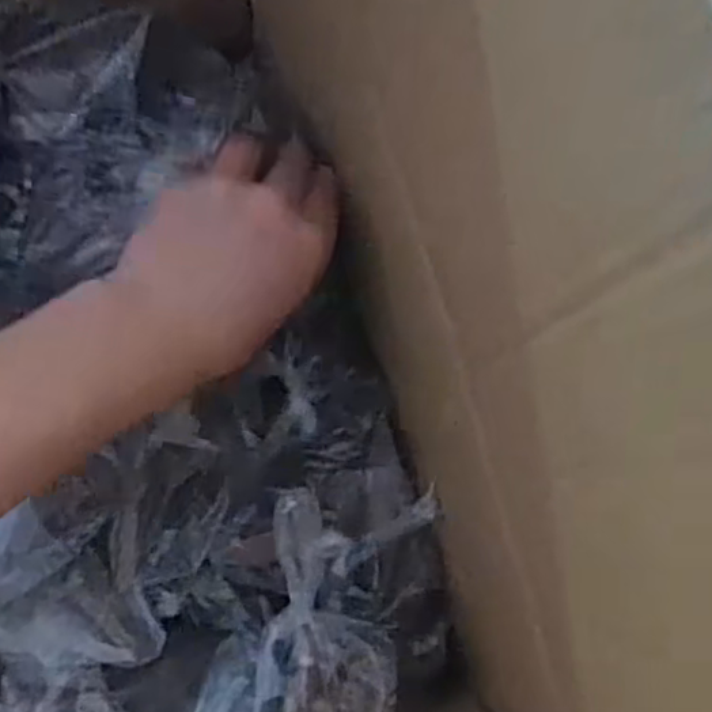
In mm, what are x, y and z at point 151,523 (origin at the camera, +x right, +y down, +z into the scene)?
(-96, 80, 410)

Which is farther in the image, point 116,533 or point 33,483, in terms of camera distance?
point 116,533

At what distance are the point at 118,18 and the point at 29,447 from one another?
0.233 metres

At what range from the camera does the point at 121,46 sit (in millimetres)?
428

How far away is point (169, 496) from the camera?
0.415 m

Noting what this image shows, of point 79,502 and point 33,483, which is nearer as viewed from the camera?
point 33,483

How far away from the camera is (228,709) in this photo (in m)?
0.415

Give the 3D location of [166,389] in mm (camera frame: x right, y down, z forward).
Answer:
(-68, 14, 323)

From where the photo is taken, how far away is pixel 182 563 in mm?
415

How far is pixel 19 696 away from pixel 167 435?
14.1 centimetres

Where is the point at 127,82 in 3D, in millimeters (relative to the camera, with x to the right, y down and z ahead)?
(-104, -122, 428)

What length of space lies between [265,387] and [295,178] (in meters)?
0.112

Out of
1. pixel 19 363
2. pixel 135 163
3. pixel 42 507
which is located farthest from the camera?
pixel 135 163

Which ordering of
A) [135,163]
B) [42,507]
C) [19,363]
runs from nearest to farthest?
[19,363]
[42,507]
[135,163]

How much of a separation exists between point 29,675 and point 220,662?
88 mm

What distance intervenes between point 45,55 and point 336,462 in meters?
0.228

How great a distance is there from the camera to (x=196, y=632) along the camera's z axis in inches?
17.19

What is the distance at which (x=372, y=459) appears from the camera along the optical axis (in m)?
0.436

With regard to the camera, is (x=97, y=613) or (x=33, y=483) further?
(x=97, y=613)

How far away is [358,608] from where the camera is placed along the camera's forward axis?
0.438 meters

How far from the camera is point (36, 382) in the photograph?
28.5 centimetres

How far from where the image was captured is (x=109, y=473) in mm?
379

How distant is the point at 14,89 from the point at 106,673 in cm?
26.9
